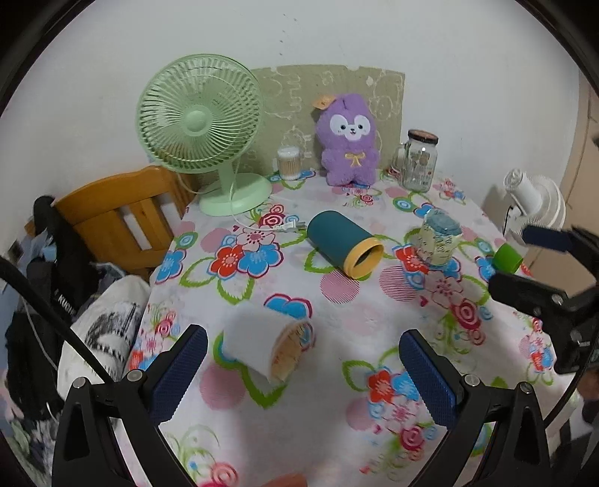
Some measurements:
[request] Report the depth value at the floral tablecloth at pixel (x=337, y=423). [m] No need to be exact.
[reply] 0.19 meters.
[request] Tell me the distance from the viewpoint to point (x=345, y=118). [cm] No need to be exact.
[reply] 43 centimeters.
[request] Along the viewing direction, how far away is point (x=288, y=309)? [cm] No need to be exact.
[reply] 30 centimeters.
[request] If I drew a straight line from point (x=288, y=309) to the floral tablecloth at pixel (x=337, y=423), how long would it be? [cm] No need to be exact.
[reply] 16 centimeters.
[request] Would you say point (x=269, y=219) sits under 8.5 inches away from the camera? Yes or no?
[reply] No.
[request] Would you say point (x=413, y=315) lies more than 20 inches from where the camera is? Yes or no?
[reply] No.
